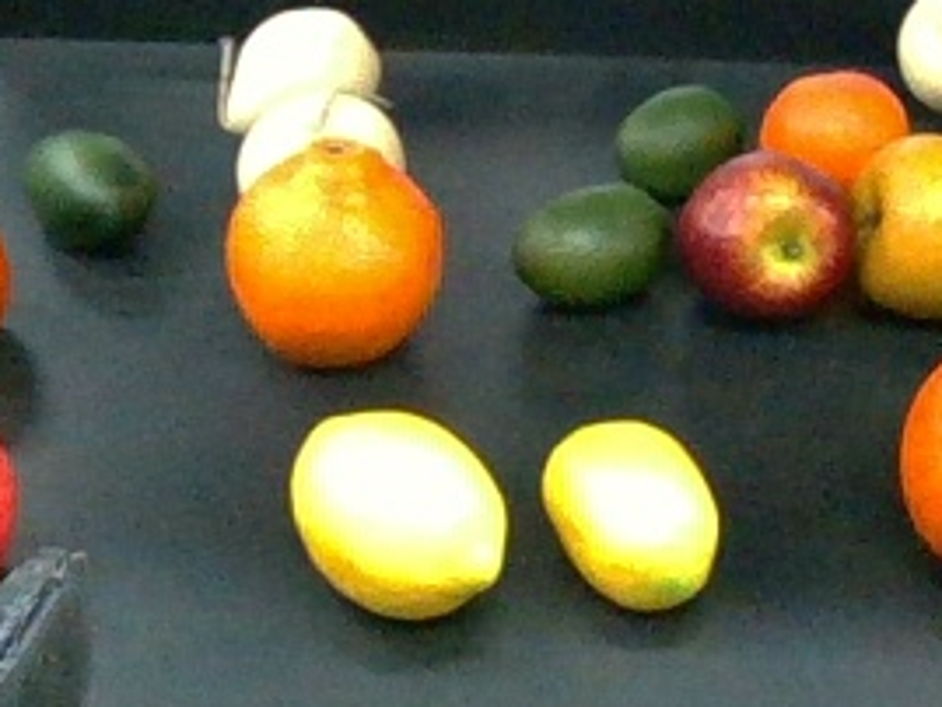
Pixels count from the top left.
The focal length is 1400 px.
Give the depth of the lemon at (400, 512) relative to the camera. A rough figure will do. 50 cm
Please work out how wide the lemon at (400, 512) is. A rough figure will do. 8 cm
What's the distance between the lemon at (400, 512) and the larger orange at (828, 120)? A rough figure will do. 37 cm
